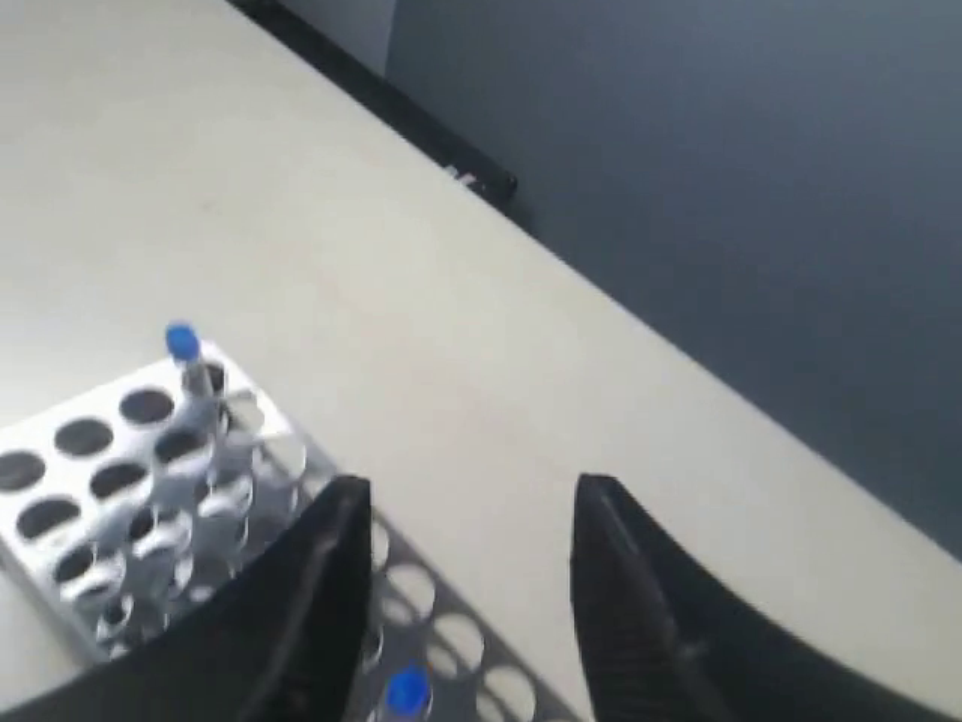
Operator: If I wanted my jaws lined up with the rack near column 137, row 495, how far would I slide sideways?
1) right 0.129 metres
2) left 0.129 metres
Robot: 2) left 0.129 metres
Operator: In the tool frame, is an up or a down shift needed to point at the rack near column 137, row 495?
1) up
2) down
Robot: 2) down
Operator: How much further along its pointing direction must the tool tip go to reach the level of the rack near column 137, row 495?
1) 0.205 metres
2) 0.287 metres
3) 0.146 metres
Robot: 3) 0.146 metres
